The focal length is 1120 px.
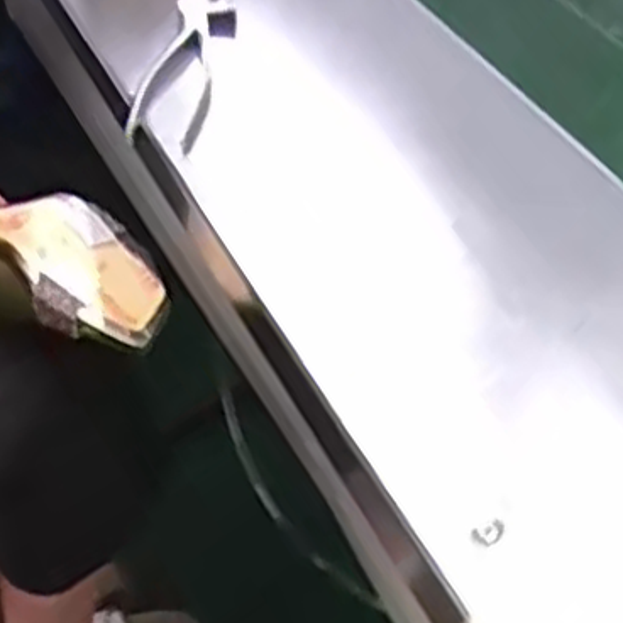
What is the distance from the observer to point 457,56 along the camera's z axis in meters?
0.74

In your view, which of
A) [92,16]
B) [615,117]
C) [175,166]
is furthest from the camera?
[615,117]

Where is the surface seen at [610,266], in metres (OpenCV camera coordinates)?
(0.180, -0.027, 0.673)

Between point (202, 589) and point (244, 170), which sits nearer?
point (244, 170)

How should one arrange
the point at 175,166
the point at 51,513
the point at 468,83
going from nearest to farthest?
the point at 175,166 → the point at 468,83 → the point at 51,513

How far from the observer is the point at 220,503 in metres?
1.27

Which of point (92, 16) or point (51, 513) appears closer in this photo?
point (92, 16)

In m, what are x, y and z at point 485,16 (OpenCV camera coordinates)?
(0.156, -0.265, 0.992)

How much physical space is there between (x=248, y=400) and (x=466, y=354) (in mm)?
526

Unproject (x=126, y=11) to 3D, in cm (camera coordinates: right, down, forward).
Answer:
(-14.4, -23.3, 86.6)

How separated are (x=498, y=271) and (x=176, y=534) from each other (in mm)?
671

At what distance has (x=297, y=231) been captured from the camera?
2.354 ft

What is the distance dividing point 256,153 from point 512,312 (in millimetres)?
193

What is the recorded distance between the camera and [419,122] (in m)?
0.76

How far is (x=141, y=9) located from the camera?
889mm

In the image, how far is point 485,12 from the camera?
99.0cm

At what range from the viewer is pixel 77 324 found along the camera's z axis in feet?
2.36

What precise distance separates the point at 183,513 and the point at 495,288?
0.65 m

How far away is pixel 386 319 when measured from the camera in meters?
0.71

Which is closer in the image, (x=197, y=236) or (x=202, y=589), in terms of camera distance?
(x=197, y=236)

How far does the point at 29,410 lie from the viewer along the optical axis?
2.601 feet

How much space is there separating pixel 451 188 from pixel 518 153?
52mm
